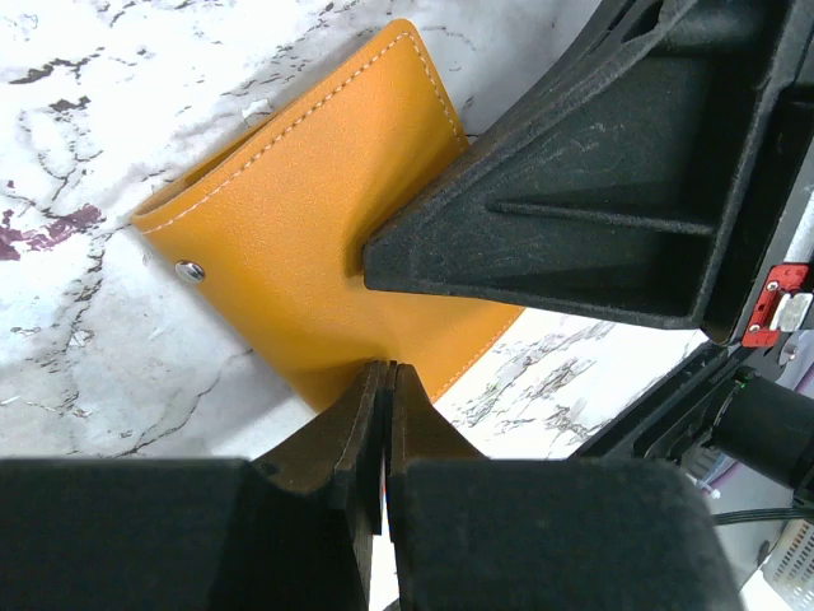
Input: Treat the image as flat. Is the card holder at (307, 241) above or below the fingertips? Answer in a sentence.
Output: The card holder at (307, 241) appears above the fingertips in the image.
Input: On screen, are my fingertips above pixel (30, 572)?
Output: Yes.
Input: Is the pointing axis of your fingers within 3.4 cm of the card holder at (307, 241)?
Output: no
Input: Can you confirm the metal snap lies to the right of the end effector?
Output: no
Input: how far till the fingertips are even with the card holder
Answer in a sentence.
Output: The fingertips would come level with the card holder after a forward move of 1.1 cm.
